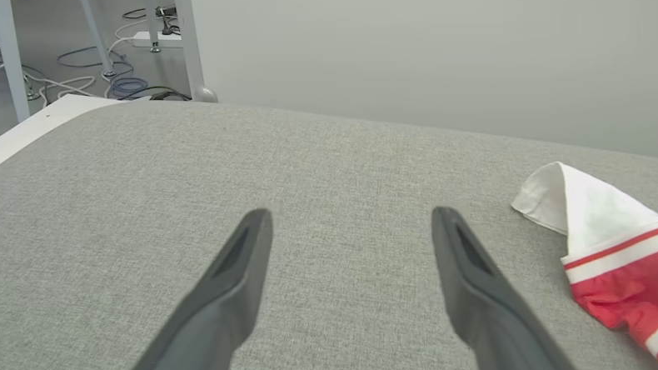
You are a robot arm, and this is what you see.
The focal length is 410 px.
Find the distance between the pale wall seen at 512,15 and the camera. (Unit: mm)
Depth: 549 millimeters.
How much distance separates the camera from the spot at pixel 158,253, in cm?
The camera is 26.2 centimeters from the spot at pixel 158,253.
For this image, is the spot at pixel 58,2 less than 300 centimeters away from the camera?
yep
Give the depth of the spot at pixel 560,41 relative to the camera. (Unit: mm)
Maybe 552 millimeters.
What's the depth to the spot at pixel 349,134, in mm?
Approximately 402 millimeters.
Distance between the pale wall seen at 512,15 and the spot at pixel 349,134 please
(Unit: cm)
Looks like 32.7 centimeters.
